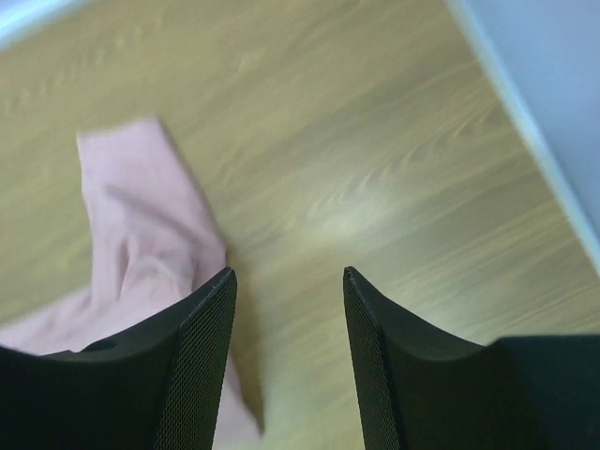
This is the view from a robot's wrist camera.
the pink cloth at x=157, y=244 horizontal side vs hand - Left.
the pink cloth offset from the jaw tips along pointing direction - 13.1 cm.
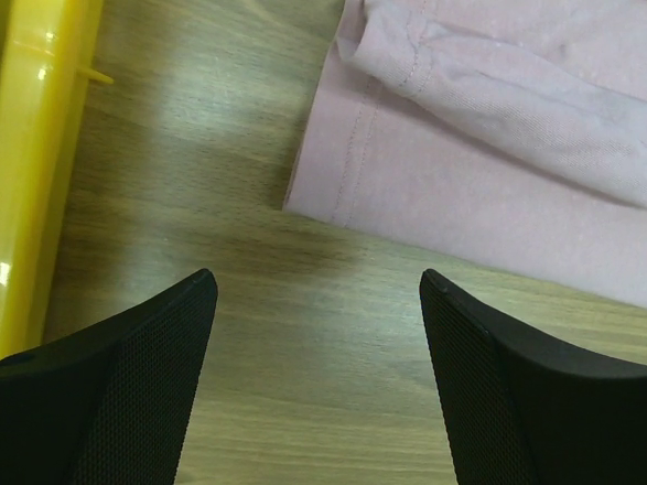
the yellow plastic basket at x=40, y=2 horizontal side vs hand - Left.
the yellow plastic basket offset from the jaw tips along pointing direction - 2.0 cm.
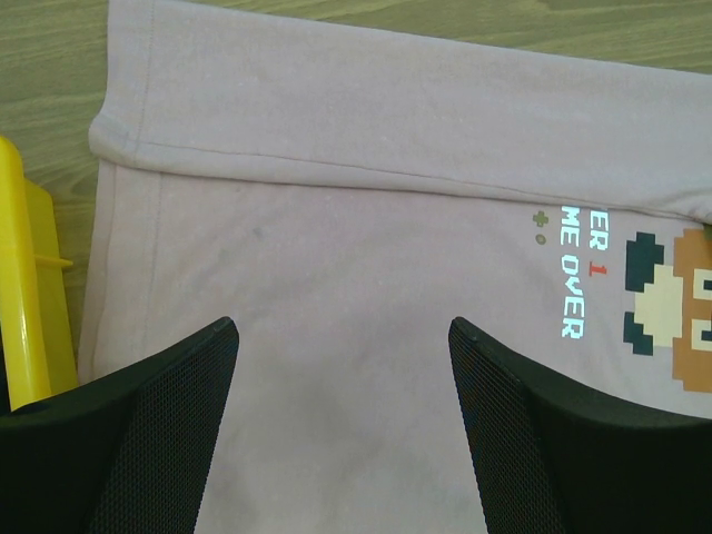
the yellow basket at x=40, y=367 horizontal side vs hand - Left.
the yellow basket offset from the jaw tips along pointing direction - 1.1 cm.
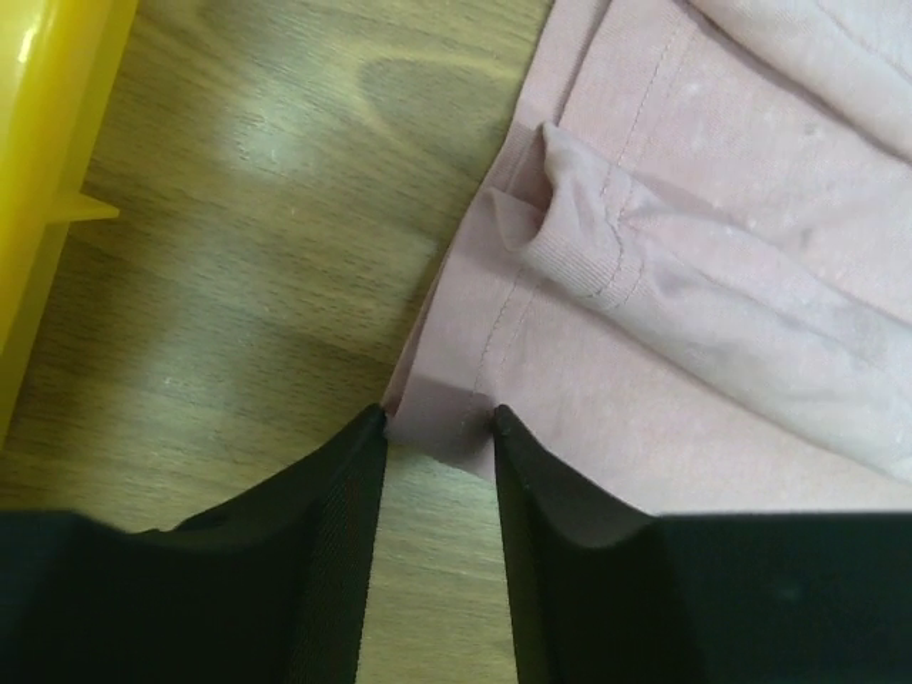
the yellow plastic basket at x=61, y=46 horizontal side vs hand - Left.
